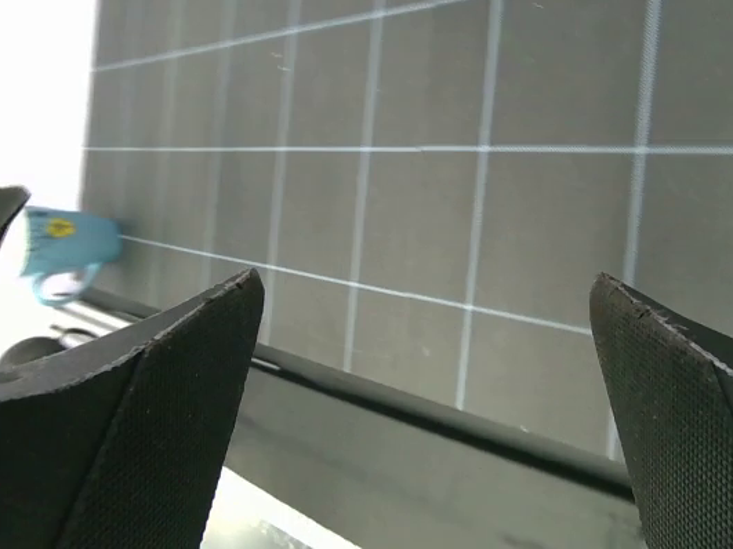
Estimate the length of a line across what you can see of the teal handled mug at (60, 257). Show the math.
Actual size ≈ 9.1 cm
Endpoints: (24, 254), (107, 263)
Apparent size = √((107 − 24)² + (263 − 254)²) = 83 px
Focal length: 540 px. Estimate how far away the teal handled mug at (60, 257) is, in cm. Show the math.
Distance = focal length × actual size / apparent size = 540 × 9.1 / 83 = 59.2 cm
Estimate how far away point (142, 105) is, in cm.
64.9
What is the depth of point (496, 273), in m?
0.358
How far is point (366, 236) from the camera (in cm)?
42.7
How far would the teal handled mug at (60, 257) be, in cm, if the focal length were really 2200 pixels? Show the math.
Distance = focal length × actual size / apparent size = 2200 × 9.1 / 83 = 241.2 cm
